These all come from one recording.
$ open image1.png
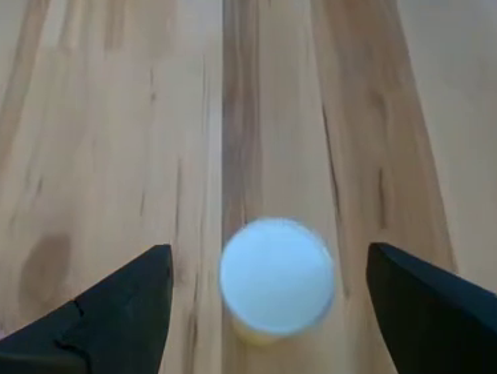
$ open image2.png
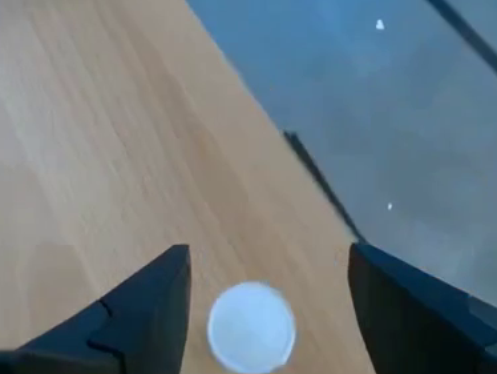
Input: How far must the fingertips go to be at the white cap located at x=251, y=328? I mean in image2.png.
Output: 3.0 cm
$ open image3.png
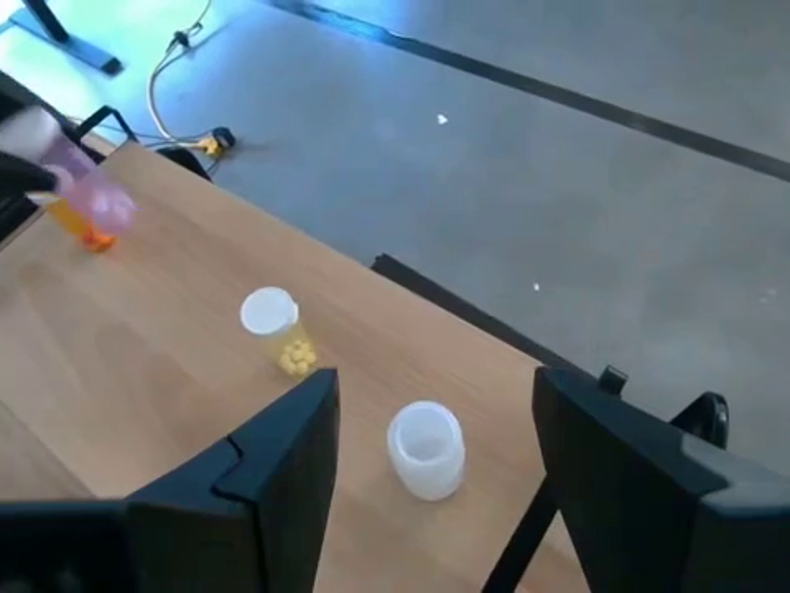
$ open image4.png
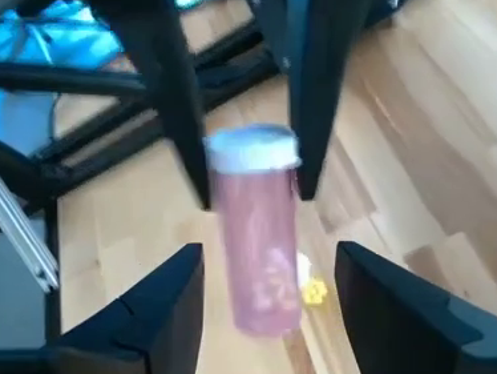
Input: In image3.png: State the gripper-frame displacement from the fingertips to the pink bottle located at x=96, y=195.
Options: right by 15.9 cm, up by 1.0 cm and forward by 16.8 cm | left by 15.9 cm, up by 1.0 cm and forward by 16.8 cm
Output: left by 15.9 cm, up by 1.0 cm and forward by 16.8 cm
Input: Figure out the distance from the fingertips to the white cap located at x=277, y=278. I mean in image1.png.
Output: 1.2 cm
